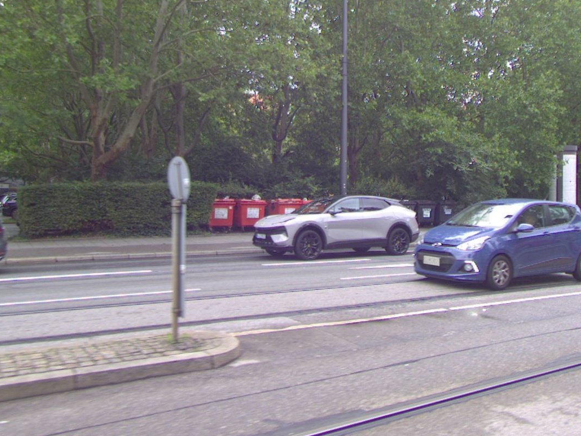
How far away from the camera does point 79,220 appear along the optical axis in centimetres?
1813

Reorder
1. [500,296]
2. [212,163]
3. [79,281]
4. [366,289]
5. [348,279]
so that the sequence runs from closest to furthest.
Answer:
[500,296] → [366,289] → [79,281] → [348,279] → [212,163]

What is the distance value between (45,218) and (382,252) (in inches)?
428

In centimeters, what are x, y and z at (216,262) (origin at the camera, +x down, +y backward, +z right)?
(97, -1215, -167)

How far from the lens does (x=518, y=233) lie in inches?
370

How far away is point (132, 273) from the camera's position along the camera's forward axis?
1035cm

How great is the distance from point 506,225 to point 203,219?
1335 centimetres

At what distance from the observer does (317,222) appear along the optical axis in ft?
46.4

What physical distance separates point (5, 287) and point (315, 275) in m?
5.26

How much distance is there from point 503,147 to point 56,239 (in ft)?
70.7

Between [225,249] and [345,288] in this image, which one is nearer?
[345,288]

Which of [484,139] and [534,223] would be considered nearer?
[534,223]

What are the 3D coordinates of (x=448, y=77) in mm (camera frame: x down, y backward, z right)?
(-7497, -29633, 8728)

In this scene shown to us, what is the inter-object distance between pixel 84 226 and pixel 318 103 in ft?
40.2

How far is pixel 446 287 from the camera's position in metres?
8.85

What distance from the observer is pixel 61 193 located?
57.7ft

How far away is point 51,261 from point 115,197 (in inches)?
250

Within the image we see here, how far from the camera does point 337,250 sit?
15.5 metres

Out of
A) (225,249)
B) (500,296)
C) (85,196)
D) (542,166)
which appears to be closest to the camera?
(500,296)

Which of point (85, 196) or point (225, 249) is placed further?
point (85, 196)

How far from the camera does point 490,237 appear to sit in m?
9.14

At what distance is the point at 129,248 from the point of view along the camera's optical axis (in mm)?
14955

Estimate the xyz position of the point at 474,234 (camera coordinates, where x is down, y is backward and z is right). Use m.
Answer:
(0.27, -9.23, 3.12)
